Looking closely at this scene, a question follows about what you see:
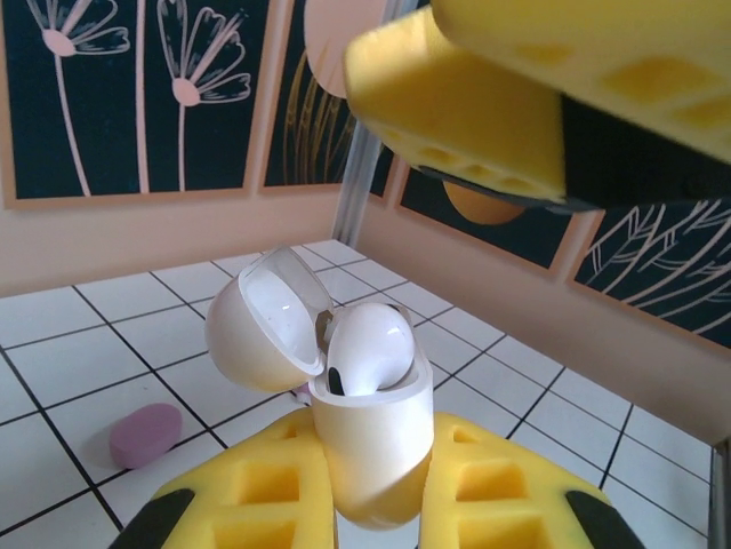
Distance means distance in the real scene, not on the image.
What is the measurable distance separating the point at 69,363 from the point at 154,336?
3.52 inches

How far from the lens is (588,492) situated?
0.062 m

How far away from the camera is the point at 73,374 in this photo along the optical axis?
432 mm

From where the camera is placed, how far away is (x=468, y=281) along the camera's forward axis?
32.91 inches

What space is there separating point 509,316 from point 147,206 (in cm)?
60.7

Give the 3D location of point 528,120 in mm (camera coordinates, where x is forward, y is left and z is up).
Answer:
(108, -40, 38)

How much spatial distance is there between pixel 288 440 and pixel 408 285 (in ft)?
2.468

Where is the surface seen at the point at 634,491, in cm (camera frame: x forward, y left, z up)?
(47.7, -28.9, -22.8)

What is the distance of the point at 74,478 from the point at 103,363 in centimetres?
14.1

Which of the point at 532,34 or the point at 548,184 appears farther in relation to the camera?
the point at 548,184

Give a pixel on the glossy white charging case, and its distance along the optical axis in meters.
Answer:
[371,456], 0.070 meters

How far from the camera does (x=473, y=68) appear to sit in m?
0.101

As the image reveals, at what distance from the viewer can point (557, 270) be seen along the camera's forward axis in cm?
73.9

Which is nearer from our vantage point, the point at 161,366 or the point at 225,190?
the point at 161,366

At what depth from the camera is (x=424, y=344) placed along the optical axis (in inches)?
25.50

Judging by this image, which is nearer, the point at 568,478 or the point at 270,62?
the point at 568,478

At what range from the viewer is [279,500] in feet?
0.229

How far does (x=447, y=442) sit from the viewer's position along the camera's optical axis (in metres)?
0.077
